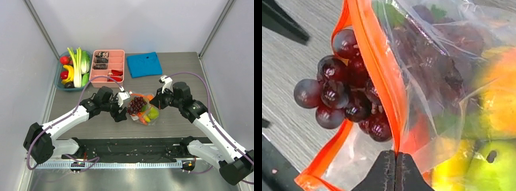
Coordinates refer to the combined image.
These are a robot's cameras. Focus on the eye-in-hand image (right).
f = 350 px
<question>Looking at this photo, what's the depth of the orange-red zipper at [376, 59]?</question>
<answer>14.9 cm</answer>
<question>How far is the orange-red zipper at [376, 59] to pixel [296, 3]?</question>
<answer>33.9 cm</answer>
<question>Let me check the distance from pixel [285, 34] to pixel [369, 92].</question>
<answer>10.3 cm</answer>
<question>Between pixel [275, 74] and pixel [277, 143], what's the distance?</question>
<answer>8.8 cm</answer>
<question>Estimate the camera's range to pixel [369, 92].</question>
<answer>22.2 cm</answer>
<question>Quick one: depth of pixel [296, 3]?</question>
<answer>45.1 cm</answer>
